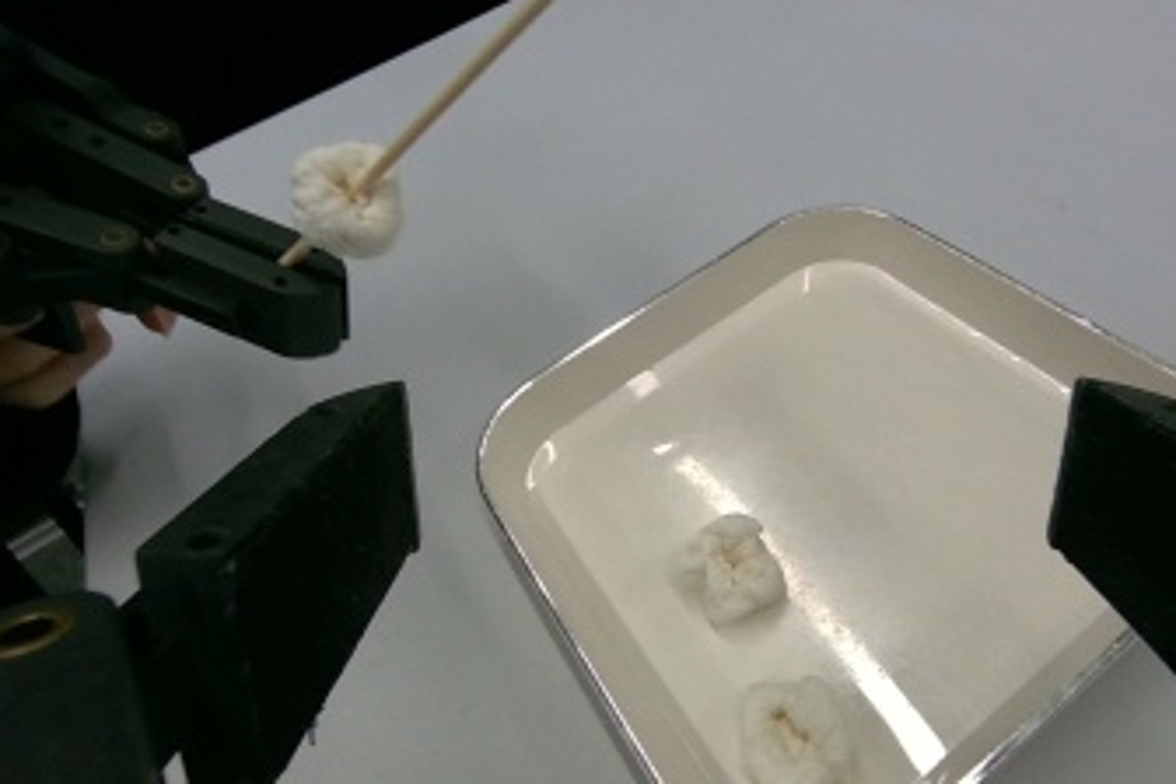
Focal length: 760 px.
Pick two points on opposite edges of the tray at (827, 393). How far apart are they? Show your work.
Physical span ≈ 15.2 cm
Edges: (589, 686), (1122, 343)
Span in the image = √((1122 − 589)² + (686 − 343)²) = 634 px
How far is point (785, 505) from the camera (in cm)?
19.9
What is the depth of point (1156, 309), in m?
0.214
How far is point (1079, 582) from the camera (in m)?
0.167
